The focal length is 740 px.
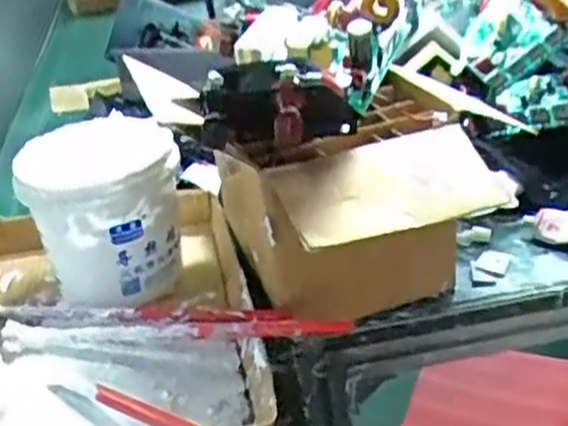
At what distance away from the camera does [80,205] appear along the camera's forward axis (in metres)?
0.544

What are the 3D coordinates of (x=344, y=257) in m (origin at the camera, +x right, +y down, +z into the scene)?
(0.039, 0.029, 0.474)

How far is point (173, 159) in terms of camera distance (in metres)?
0.583

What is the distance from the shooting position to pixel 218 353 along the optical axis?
1.776 feet

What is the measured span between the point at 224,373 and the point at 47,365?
0.141 metres

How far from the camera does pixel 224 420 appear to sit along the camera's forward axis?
478 mm

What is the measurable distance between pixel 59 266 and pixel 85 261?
0.107 ft

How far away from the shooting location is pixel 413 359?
0.585m

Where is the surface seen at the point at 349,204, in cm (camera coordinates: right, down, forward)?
(4.0, -0.5, 44.6)

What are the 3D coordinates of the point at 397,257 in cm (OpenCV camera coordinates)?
(7.4, 2.9, 48.1)

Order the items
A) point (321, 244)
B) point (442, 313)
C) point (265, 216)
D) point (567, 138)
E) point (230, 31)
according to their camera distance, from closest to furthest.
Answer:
point (321, 244) < point (265, 216) < point (442, 313) < point (567, 138) < point (230, 31)

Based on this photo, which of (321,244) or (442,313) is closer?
(321,244)

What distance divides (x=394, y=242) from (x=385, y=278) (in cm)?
6.3

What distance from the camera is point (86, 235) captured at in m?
0.560

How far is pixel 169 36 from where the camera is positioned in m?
0.889

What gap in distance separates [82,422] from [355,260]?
0.703 feet

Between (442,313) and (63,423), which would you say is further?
(442,313)

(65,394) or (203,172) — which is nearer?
(65,394)

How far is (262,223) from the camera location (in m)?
0.510

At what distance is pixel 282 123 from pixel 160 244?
19.8cm

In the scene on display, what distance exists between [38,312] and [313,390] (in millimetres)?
228

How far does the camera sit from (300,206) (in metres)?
0.452

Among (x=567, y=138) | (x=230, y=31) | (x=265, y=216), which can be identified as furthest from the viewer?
(x=230, y=31)
